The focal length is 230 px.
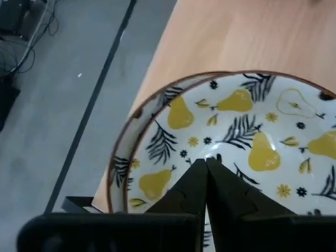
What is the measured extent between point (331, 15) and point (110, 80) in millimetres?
1572

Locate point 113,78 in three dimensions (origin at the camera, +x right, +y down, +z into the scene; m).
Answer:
(-0.408, -0.354, 1.736)

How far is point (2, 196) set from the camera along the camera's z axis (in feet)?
6.209

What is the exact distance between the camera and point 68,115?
6.016 feet

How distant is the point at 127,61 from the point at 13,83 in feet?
4.594

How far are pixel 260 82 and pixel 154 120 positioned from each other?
2.44 inches

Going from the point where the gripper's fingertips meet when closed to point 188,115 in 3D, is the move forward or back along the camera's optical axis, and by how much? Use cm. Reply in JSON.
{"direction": "forward", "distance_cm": 2.7}

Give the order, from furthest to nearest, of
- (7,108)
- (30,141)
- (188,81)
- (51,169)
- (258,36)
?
(7,108) → (30,141) → (51,169) → (258,36) → (188,81)

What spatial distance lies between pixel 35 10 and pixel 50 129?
1.587 m

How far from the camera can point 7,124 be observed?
7.157 feet

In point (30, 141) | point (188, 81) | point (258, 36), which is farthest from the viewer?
point (30, 141)

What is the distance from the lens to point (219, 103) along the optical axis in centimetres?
13.1

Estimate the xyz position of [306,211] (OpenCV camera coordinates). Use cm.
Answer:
(7.6, 4.7, 11.8)

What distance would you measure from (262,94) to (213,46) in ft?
0.438

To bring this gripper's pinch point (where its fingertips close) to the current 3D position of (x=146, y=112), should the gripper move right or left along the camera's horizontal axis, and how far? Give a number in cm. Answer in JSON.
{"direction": "left", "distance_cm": 3.0}

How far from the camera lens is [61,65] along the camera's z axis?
2.095 metres

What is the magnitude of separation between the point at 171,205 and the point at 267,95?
88 mm

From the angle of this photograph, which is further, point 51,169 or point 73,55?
point 73,55

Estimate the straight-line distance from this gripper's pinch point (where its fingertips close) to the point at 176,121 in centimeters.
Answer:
3.8

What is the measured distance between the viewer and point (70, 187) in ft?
5.260

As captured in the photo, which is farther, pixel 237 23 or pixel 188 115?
pixel 237 23

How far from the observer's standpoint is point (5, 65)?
2.467m

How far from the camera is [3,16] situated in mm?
2592

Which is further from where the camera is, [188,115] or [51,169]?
[51,169]

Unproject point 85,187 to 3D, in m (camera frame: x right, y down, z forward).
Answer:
(-0.548, 0.407, 1.542)

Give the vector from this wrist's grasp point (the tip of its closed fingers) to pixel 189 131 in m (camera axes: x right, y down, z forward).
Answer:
(-0.005, -0.017, 0.032)

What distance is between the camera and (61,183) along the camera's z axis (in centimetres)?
165.4
